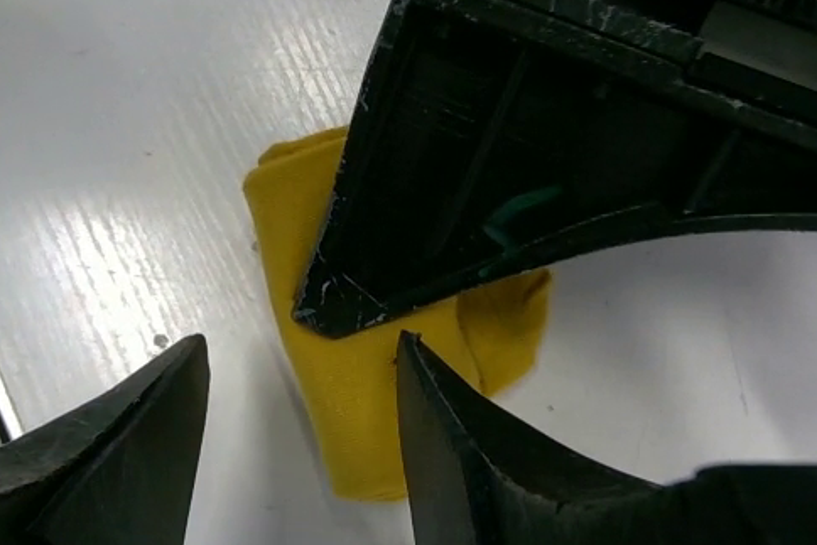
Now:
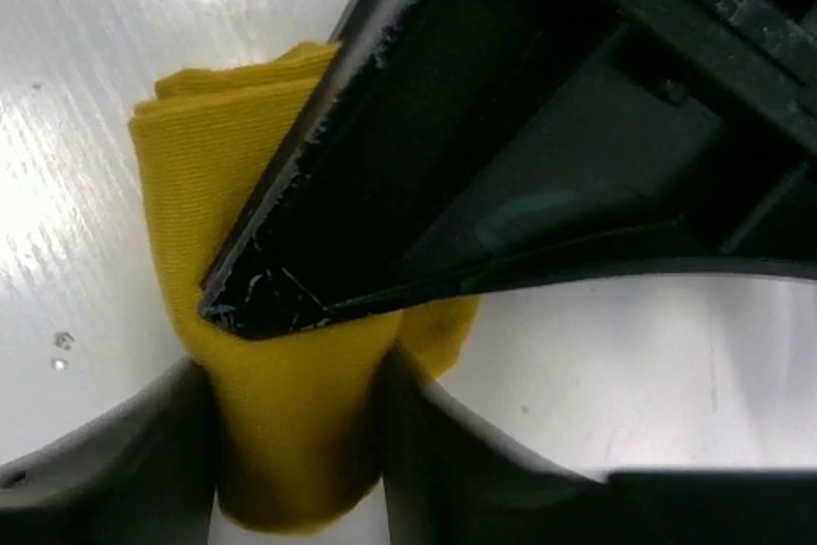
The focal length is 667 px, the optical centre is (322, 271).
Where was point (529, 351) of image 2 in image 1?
[550, 355]
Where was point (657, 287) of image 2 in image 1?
[669, 298]
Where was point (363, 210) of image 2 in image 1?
moved
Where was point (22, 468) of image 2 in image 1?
on the gripper
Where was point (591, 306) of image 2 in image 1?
[606, 315]
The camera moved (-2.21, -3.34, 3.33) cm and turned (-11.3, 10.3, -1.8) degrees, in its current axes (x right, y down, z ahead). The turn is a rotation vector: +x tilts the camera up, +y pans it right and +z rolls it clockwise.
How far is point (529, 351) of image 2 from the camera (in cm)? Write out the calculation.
In image 1: (550, 355)
Lens distortion: small
Corrected for the turn = (550, 355) rotated by (11.3, -10.3, 1.8) degrees = (421, 227)
Parallax in y = 227 - 351 = -124 px
Pixels from centre = 227 - 271 = -44 px
Depth = (focal length * move down - pixels from centre * move ahead) / parallax = (667 * (-3.34) - (-44) * 3.33) / (-124) = (-2227.78 - (-146.52)) / (-124) = -2081.26 / (-124) = 16.8 cm
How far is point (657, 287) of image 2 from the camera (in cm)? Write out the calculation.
In image 1: (669, 298)
Lens distortion: small
Corrected for the turn = (669, 298) rotated by (11.3, -10.3, 1.8) degrees = (532, 177)
Parallax in x = 532 - 657 = -125 px
Pixels from centre = 532 - 322 = 210 px
Depth = (focal length * move right - pixels from centre * move ahead) / parallax = (667 * (-2.21) - 210 * 3.33) / (-125) = (-1474.07 - 699.3) / (-125) = -2173.37 / (-125) = 17.4 cm
